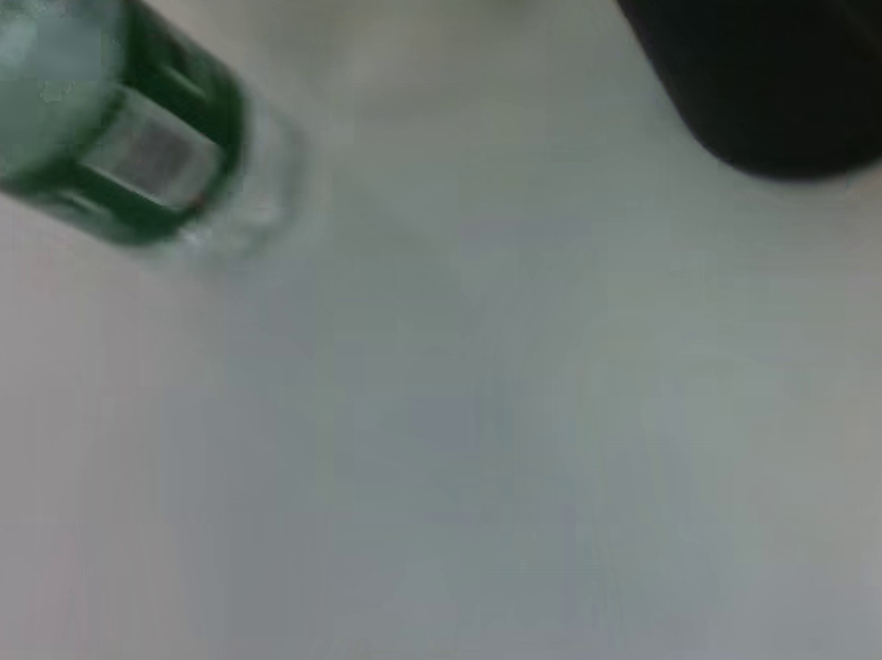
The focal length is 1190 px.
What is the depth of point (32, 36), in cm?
26.3
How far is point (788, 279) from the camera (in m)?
0.31
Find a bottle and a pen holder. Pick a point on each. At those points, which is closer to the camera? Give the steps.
Bottle: pixel (113, 123), depth ~ 28.9 cm
Pen holder: pixel (811, 68), depth ~ 26.2 cm
Comparison: 26.2 < 28.9
Answer: pen holder
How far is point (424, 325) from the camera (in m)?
0.33
